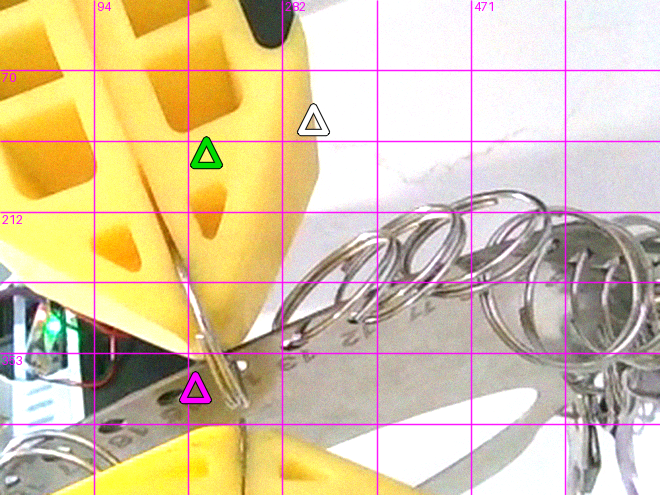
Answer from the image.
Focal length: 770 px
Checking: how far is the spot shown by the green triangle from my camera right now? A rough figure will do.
89 millimetres.

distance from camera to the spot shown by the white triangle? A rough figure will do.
98 millimetres.

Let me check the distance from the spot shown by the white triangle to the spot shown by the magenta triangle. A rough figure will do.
42 millimetres.

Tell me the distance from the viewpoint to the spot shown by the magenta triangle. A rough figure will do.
110 millimetres.

